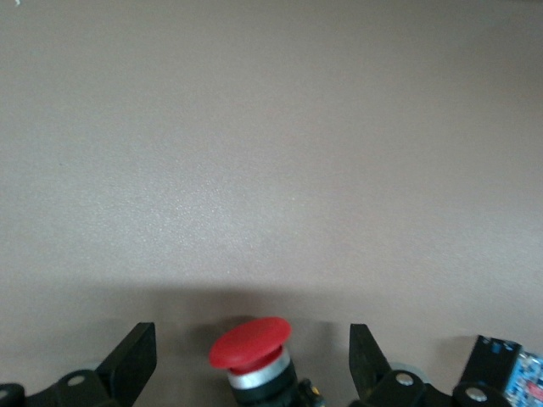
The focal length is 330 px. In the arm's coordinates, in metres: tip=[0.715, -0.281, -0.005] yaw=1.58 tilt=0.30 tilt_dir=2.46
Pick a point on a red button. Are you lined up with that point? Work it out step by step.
Red button: pixel (248, 348)
Spot straight below the gripper: (253, 331)
Gap right in the image ~ -0.005 m
Gap up in the image ~ -0.003 m
Image right, in the arm's axes = (cos(yaw), sin(yaw)) = (cos(1.58), sin(1.58)) = (-0.009, 1.000)
Image up, in the arm's axes = (-sin(yaw), cos(yaw)) = (-1.000, -0.009)
Move = gap right * image right + gap up * image up = -0.005 * (-0.009, 1.000) + (-0.003) * (-1.000, -0.009) = (0.003, -0.005) m
Goal = tip + move = (0.715, -0.281) + (0.003, -0.005) = (0.718, -0.286) m
Distance to move = sqrt(0.003**2 + (-0.005)**2) = 0.006 m
Lined up (within 0.02 m)? 0.006 < 0.02, so yes
